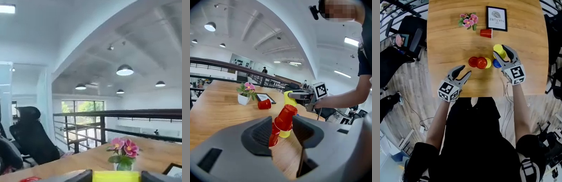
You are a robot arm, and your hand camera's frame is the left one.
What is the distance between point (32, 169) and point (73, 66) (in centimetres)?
499.7

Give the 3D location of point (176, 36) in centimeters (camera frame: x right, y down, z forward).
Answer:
(263.2, -203.1, 272.5)

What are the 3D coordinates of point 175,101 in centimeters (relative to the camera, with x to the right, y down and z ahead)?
(435.4, 29.9, 436.9)

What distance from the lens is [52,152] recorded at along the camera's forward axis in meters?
1.030

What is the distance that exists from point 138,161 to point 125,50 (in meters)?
4.148

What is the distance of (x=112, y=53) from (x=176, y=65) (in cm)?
320.7

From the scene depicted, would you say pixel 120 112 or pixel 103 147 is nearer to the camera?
pixel 103 147

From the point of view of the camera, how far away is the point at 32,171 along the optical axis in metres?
0.354

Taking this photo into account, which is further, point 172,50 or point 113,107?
point 113,107

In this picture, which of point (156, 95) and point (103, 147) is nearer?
point (103, 147)

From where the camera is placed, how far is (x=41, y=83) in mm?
3268

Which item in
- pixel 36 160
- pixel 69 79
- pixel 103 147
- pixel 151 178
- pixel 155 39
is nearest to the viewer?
pixel 151 178

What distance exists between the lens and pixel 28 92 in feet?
11.587

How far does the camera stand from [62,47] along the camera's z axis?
106.07 inches

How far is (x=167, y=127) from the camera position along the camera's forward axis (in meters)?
4.195

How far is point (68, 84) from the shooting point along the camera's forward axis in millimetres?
5770

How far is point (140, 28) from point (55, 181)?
12.166 feet

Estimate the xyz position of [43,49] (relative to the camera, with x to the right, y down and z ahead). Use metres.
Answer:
(-1.372, -1.217, 3.052)

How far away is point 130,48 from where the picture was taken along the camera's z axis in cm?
376.1

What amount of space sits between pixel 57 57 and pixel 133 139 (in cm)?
283.3

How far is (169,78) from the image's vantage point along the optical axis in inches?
184.74

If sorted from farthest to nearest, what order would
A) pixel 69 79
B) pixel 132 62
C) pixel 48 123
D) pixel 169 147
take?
pixel 69 79 > pixel 132 62 > pixel 48 123 > pixel 169 147

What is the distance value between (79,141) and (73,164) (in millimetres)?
889
